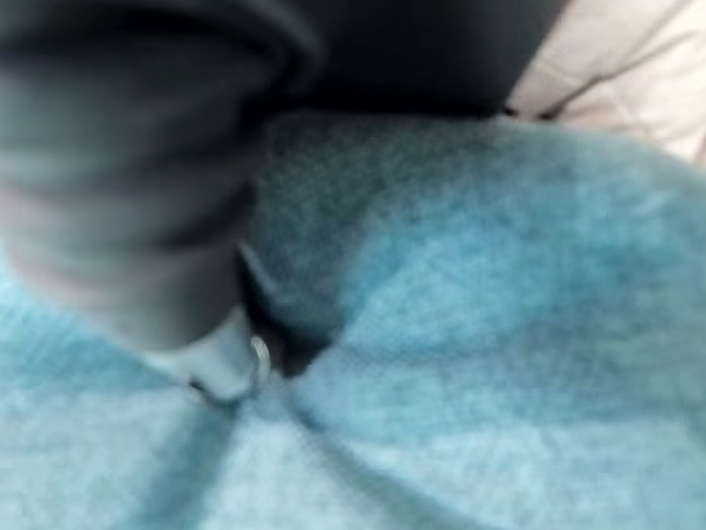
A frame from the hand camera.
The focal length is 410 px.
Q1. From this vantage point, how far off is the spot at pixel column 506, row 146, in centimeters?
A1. 9.0 centimeters

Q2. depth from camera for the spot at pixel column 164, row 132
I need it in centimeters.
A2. 5.3 centimeters

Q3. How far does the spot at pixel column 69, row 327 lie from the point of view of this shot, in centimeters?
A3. 9.1 centimeters

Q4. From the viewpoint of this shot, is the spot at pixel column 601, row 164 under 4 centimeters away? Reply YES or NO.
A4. NO

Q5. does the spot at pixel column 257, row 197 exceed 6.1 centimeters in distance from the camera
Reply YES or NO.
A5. YES

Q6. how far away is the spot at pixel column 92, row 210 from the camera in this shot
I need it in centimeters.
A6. 5.5 centimeters

